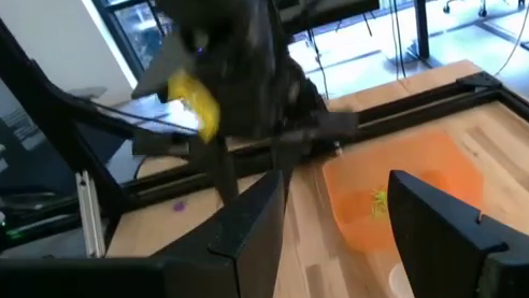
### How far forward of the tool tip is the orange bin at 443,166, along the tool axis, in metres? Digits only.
0.363

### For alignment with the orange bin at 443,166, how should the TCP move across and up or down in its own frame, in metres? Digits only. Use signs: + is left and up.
-0.188, -0.182

